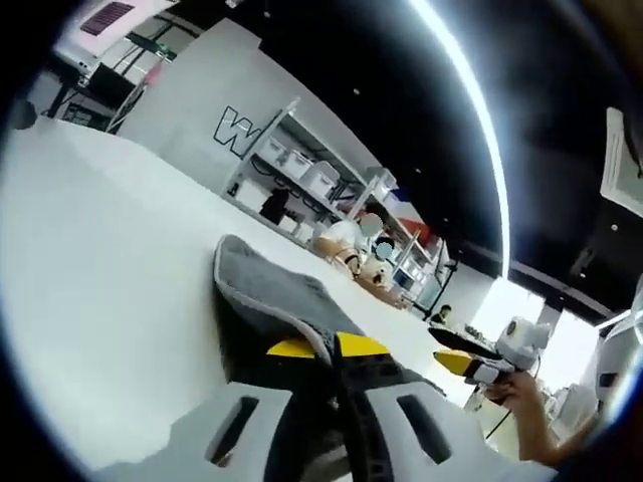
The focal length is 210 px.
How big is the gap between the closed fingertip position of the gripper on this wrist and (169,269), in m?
0.165

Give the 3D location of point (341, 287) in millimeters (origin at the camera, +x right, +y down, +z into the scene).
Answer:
(59, 176, 793)

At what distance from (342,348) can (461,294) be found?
19.497 ft

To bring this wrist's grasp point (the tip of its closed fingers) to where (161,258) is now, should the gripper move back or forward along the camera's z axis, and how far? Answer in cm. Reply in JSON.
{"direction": "forward", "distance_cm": 5.3}

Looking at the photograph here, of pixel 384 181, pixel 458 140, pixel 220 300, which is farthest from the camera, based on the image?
pixel 384 181

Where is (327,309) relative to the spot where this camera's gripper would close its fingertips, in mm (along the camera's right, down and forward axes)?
(5, 62, 213)

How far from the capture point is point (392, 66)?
1681 mm

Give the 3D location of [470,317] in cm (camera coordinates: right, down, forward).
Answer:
(365.4, 193.3, 421.0)

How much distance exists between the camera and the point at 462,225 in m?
3.847

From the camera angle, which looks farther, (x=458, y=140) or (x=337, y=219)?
(x=337, y=219)

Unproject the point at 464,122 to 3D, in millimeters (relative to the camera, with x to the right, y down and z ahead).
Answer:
(1640, -1404, 1826)

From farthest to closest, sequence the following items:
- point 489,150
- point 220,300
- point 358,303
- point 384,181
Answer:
point 384,181
point 489,150
point 358,303
point 220,300

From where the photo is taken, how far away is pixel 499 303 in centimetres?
383.8

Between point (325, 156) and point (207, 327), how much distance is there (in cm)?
285.3

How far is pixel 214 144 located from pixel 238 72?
1042mm

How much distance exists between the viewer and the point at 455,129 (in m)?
2.020

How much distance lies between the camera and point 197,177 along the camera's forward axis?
2.224 metres

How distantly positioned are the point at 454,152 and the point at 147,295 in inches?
127.43

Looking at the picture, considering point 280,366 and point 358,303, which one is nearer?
point 280,366

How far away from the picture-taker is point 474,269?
480.5cm

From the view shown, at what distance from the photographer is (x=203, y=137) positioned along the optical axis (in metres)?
2.097

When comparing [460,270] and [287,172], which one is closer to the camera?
[287,172]

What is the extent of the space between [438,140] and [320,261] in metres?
2.431

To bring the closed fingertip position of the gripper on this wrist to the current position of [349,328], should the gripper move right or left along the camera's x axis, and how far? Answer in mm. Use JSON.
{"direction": "right", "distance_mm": 39}

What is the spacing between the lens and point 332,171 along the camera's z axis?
254.5 centimetres

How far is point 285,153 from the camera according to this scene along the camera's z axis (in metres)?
2.296

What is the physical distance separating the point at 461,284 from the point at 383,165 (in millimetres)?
3804
